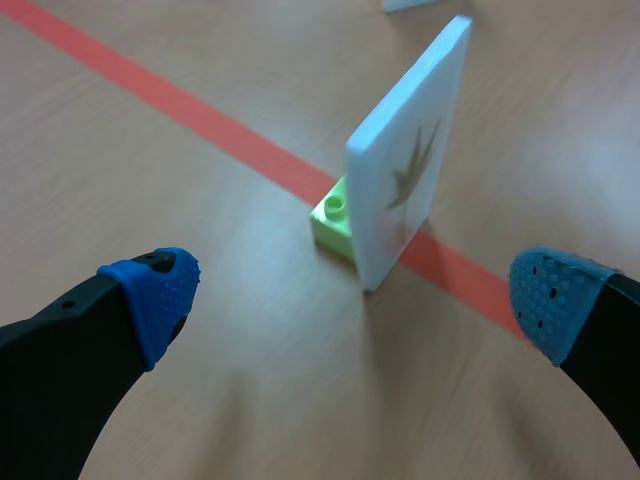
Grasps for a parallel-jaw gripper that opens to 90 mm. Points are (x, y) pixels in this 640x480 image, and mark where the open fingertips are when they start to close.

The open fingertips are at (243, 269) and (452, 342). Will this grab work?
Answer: No

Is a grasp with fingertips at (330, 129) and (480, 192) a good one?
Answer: Yes

